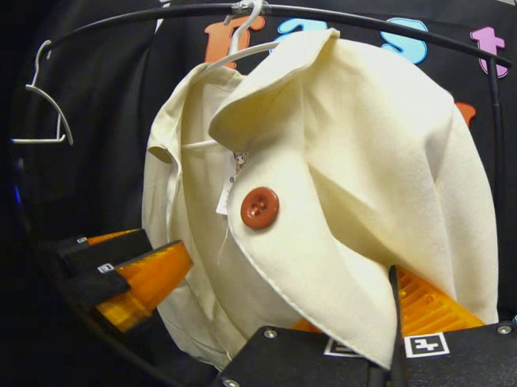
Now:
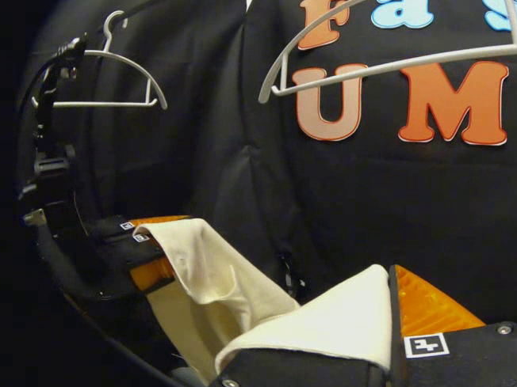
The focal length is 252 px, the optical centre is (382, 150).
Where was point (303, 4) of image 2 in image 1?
[207, 30]
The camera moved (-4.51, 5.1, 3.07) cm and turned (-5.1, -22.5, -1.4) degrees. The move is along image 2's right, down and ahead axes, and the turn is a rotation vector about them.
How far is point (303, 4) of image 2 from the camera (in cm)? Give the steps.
Same point in image 1: (207, 30)
Lens distortion: too large to triangulate
Estimated depth ~ 88.6 cm
